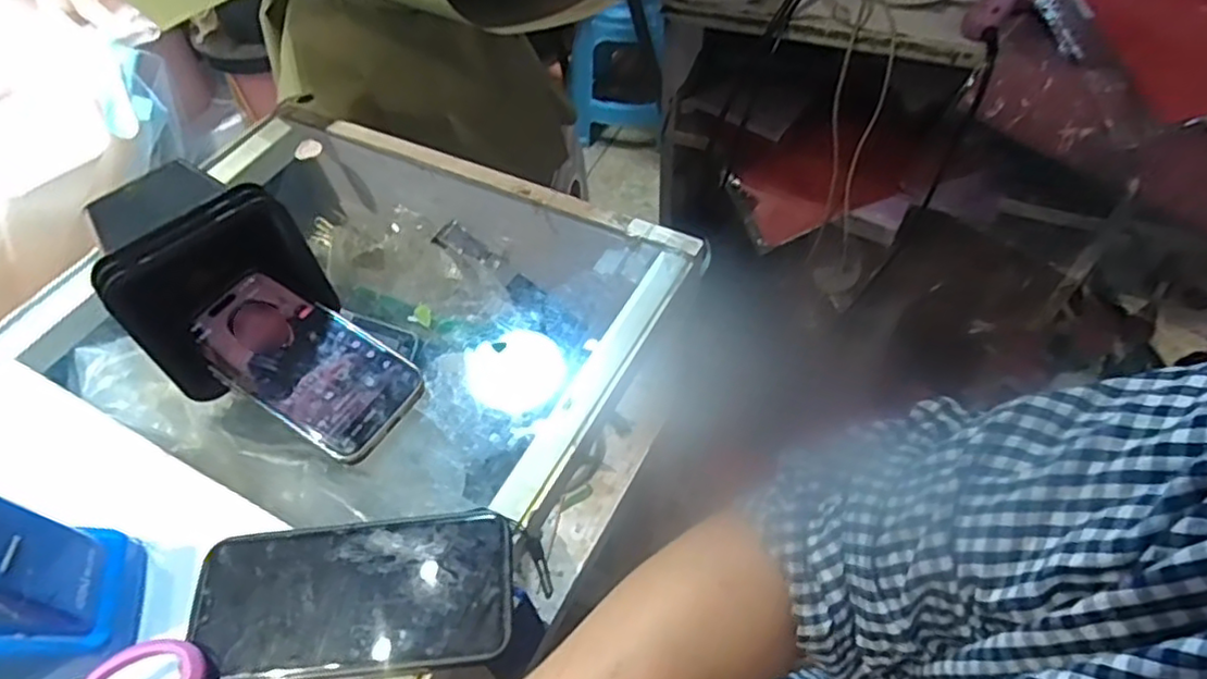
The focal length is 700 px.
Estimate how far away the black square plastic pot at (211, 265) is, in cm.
44.0
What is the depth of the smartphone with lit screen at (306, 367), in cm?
42.9
